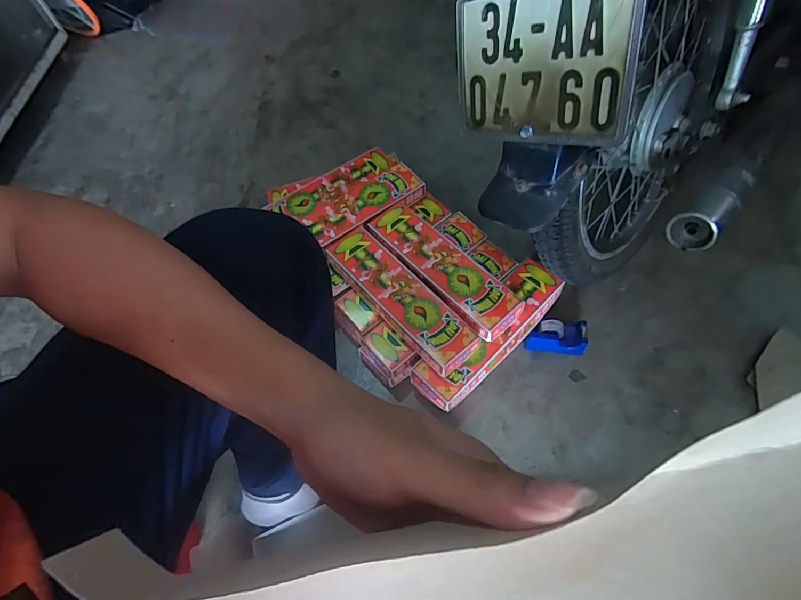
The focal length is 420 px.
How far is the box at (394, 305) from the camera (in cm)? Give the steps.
Edges: (340, 238), (464, 360)
True span ≈ 30.0 cm
Span in the image = √((464 - 340)² + (360 - 238)²) = 174 px
Depth = focal length · true span / span in the image = 420 · 30.0 / 174 = 72.4 cm
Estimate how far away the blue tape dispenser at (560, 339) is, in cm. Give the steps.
Edges: (525, 339), (588, 342)
True span ≈ 11.3 cm
Span in the image = √((588 - 525)² + (342 - 339)²) = 63 px
Depth = focal length · true span / span in the image = 420 · 11.3 / 63 = 75.3 cm
